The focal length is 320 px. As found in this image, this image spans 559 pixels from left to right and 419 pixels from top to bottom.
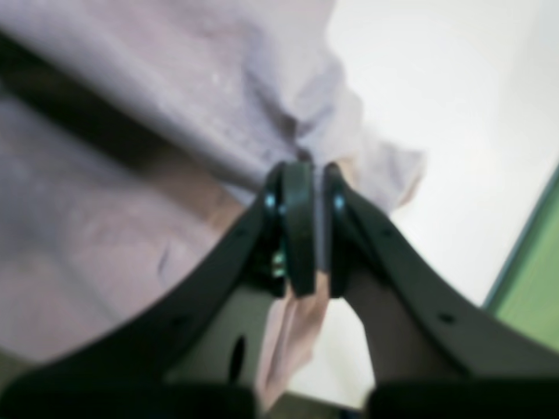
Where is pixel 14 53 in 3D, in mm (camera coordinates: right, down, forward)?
(-100, -59, 132)

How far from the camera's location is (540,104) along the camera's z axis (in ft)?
0.721

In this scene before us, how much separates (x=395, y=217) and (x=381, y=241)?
0.138 metres

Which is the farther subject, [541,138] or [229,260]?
[541,138]

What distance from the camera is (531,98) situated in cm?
21.7

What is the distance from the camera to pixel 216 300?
0.210 ft

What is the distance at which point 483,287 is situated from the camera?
23.5cm

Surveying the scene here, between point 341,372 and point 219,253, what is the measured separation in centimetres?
17.7

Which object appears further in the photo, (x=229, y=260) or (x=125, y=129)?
(x=125, y=129)

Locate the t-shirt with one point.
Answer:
[59, 174]

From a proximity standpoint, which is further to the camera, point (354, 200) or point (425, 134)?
point (425, 134)

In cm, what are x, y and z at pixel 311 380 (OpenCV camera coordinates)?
(2.2, 11.3, 20.9)

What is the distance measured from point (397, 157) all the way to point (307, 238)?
13.2 centimetres

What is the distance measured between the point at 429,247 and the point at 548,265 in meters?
0.131

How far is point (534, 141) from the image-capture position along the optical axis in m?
0.224

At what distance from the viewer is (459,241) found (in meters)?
0.221

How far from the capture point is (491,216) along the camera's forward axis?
0.739 feet

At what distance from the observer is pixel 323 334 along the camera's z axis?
205 mm
